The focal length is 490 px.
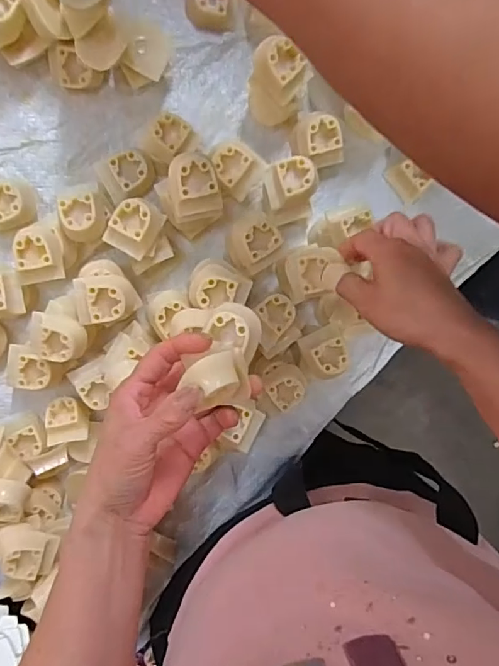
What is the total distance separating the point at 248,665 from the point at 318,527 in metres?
0.120

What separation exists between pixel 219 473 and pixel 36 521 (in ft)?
0.572

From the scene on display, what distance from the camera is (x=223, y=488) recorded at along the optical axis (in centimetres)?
47.9

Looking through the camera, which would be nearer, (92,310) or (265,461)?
(92,310)

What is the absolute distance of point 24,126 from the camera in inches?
17.07

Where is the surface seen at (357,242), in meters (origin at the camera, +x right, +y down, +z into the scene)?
(0.079, -0.068, 0.389)

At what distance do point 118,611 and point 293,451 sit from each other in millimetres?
245

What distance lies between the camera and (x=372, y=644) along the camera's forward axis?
21.0 centimetres

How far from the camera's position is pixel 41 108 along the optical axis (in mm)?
435

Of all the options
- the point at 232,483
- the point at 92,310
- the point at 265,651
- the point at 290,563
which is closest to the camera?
the point at 265,651

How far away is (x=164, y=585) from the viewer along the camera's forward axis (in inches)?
18.51

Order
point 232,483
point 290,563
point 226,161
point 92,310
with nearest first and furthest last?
1. point 290,563
2. point 92,310
3. point 226,161
4. point 232,483

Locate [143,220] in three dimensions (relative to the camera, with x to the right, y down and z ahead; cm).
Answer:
(-8.6, -9.0, 39.5)

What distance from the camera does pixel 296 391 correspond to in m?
0.442

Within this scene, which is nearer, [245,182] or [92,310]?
[92,310]

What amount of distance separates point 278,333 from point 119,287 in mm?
134

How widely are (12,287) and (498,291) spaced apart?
52.2 centimetres

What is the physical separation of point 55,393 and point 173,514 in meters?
0.166

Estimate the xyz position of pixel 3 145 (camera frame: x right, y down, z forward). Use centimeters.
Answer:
(-22.0, -16.6, 43.0)

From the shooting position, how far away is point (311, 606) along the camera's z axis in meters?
0.251

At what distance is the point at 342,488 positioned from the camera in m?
0.419

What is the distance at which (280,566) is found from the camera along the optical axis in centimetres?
30.7

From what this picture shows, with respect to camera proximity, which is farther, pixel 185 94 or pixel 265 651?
pixel 185 94
